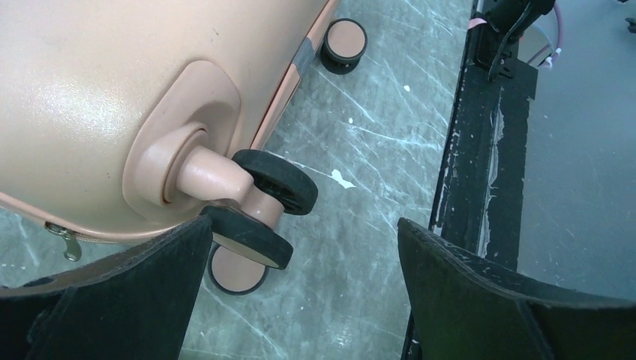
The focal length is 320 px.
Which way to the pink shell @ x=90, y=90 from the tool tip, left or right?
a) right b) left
b
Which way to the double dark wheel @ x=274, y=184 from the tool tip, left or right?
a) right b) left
b
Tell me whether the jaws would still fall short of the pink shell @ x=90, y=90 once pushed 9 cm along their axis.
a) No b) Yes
a
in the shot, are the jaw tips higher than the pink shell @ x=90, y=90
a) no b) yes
a
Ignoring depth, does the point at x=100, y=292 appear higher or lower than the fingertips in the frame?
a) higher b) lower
b
